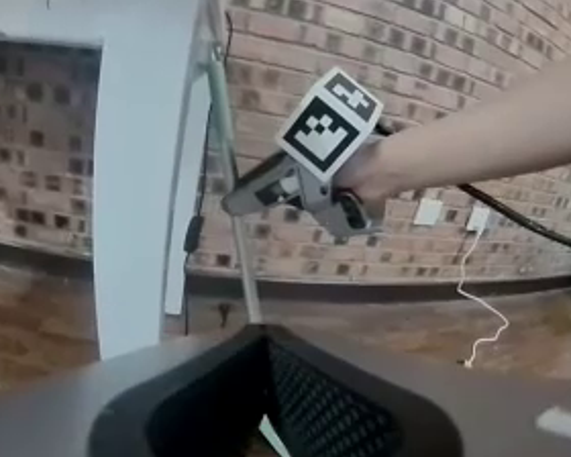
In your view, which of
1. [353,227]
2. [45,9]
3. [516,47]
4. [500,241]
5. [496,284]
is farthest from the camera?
[496,284]

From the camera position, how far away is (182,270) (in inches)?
31.51

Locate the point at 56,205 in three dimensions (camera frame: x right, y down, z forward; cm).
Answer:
(-63.6, -4.5, 72.6)

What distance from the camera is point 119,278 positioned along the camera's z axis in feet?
0.663

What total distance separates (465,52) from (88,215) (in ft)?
3.937

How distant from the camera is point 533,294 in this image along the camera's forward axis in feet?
4.587

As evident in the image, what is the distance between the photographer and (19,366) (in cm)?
54.8

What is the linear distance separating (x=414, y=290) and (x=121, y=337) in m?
1.115

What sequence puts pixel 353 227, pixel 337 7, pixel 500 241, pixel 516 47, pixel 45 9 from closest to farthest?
pixel 45 9 < pixel 353 227 < pixel 337 7 < pixel 516 47 < pixel 500 241

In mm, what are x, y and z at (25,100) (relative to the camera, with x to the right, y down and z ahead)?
(-657, -300, 576)

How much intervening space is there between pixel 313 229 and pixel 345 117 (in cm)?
69.3

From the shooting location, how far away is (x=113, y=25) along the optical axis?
12.8 cm

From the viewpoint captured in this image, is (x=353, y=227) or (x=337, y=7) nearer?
(x=353, y=227)

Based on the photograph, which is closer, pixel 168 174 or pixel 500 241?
pixel 168 174

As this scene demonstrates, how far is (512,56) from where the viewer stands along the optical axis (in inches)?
31.40

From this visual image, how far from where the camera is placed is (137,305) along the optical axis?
0.214m

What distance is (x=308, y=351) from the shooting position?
9.7 cm

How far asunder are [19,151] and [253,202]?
0.747 meters

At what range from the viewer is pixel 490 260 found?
1201 millimetres

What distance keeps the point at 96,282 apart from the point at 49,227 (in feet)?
2.538

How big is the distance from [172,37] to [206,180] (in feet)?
2.184

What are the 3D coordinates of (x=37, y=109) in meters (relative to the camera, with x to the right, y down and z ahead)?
(-0.624, -0.281, 0.594)
